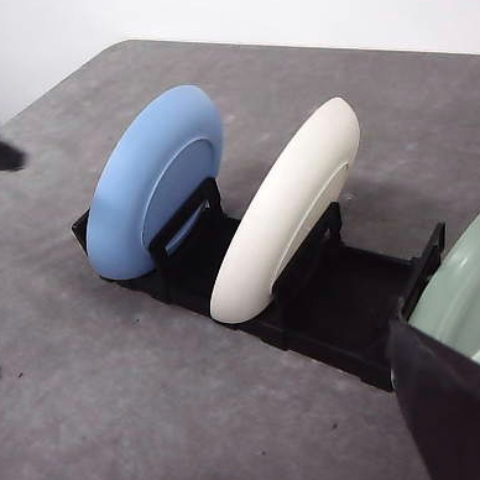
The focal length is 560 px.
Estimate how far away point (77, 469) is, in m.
0.444
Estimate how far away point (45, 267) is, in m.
0.652
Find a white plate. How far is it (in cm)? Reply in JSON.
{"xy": [308, 175], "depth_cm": 35.7}
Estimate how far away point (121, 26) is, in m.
1.098
